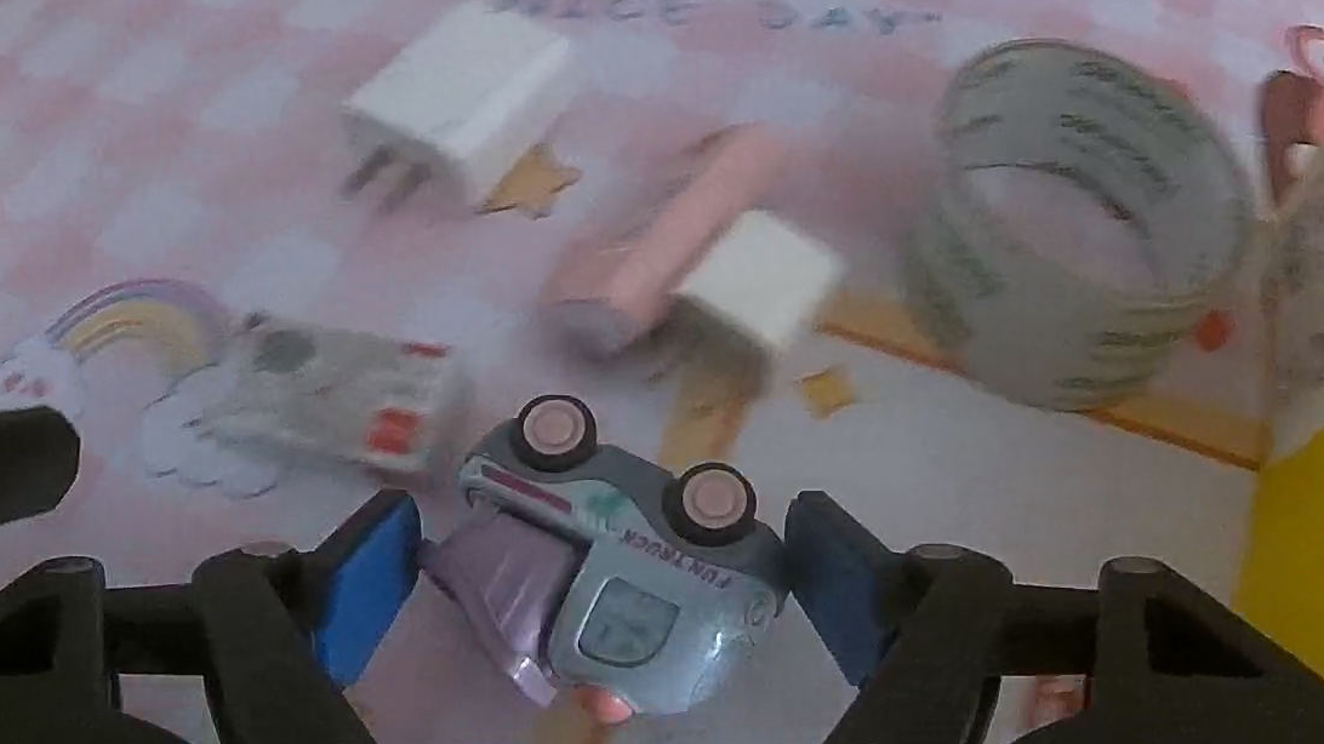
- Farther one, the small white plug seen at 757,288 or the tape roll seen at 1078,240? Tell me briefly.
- the tape roll
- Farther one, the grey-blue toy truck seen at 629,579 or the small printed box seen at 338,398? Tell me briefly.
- the small printed box
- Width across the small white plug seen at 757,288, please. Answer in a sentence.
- My estimate is 28 millimetres.
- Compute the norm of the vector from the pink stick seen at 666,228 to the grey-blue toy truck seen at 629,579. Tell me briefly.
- Roughly 95 millimetres in a straight line.
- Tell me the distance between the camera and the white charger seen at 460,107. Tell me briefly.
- Around 224 millimetres.
